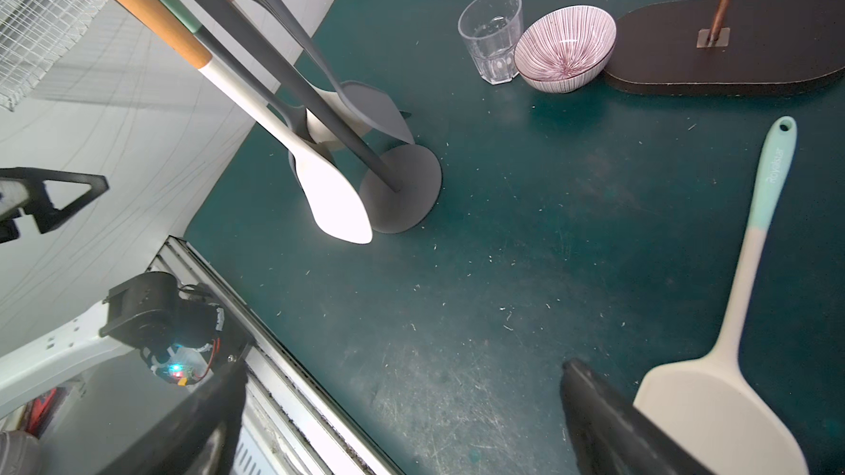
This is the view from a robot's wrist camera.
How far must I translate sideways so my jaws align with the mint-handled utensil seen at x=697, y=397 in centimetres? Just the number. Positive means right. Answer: +21.7
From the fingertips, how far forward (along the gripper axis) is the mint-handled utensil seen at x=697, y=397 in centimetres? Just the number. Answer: 8.8
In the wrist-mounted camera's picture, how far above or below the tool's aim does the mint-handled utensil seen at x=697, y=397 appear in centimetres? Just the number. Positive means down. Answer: +14.0
